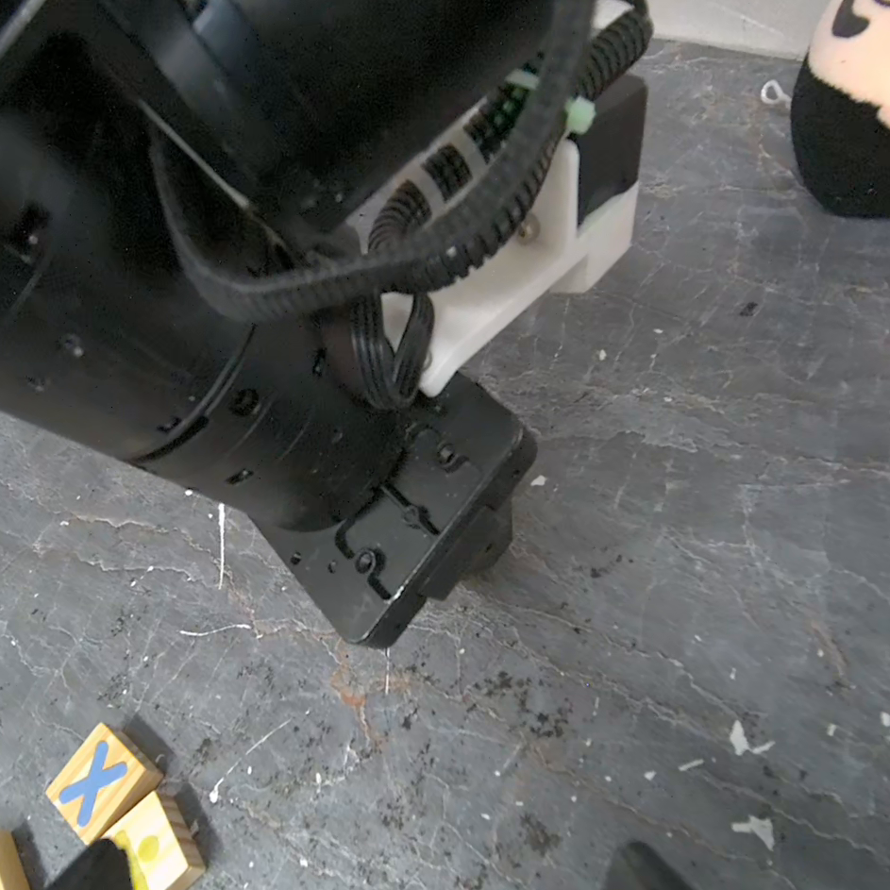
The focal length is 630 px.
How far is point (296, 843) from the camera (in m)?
0.22
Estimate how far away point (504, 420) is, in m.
0.15
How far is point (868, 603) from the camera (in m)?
0.21
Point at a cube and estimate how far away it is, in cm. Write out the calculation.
Location: (110, 775)
Edge pixels: (74, 753), (125, 812)
Span in pixels = √((125 - 74)² + (812 - 753)²) = 78 px
Real span ≈ 3.0 cm
Distance = focal length · real span / span in pixels = 630 · 3.0 / 78 = 24.2 cm
